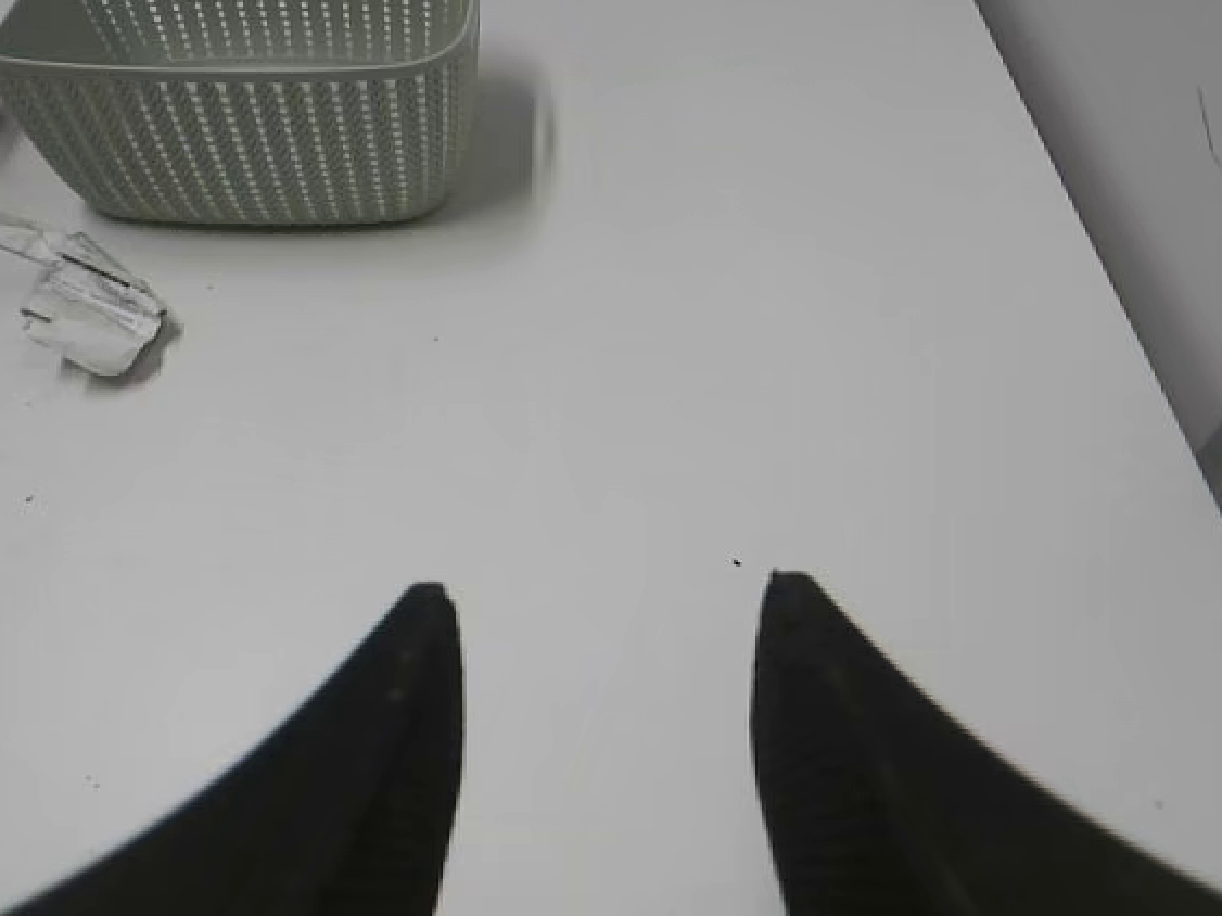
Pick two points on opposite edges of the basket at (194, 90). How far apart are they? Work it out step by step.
True size: about 18.8 cm
Opposite edges: (1, 92), (472, 92)
Apparent size = 472 - 1 = 471 px
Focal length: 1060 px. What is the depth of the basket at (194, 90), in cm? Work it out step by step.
Distance = focal length * true size / apparent size = 1060 * 18.8 / 471 = 42.3 cm
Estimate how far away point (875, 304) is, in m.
0.475
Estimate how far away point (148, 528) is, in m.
0.392
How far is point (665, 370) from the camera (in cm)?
44.7
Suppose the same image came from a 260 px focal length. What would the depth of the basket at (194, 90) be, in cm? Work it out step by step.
Distance = focal length * true size / apparent size = 260 * 18.8 / 471 = 10.4 cm
